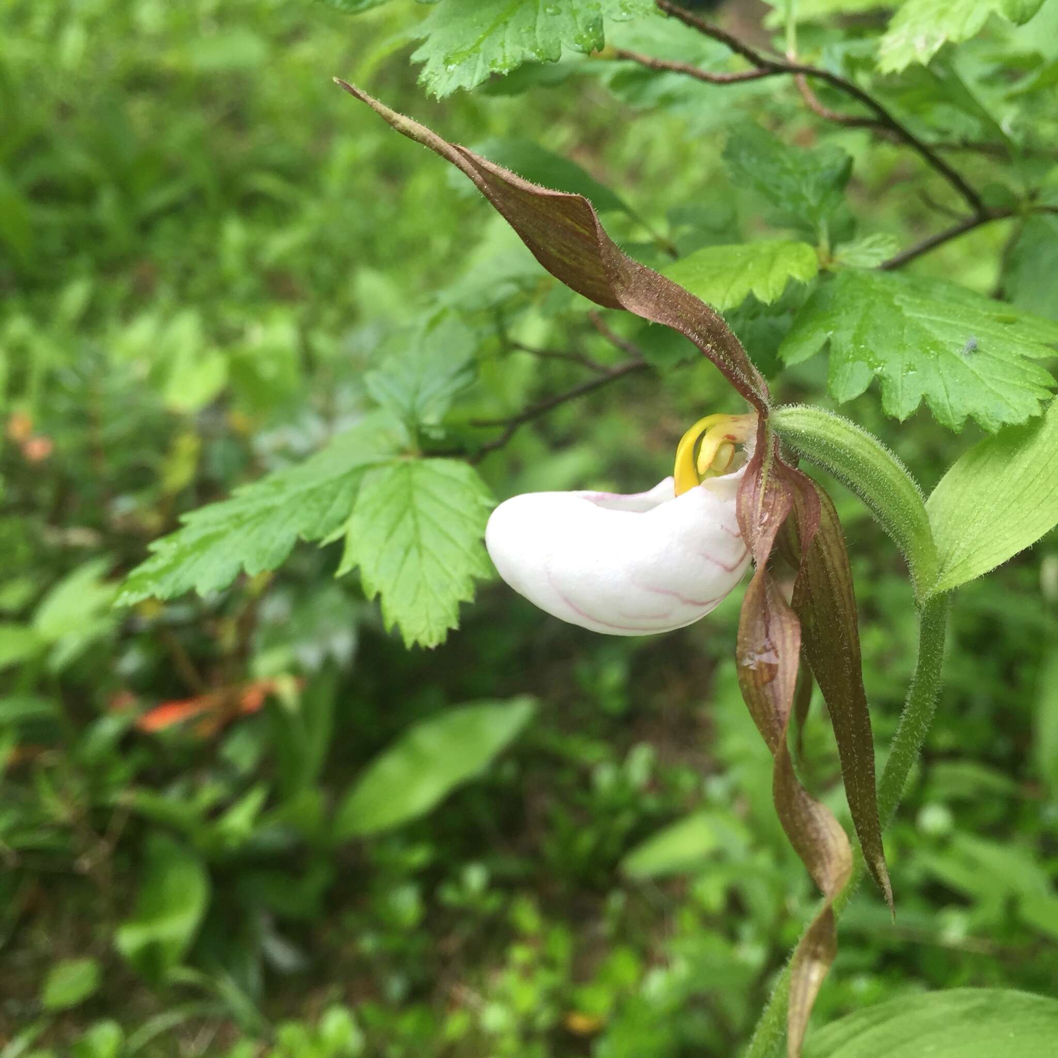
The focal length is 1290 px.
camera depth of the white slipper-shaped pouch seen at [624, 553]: 13.7 centimetres.
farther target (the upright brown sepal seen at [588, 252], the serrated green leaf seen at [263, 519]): The serrated green leaf.
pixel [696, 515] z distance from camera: 14.0 centimetres.
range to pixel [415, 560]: 15.8 centimetres.
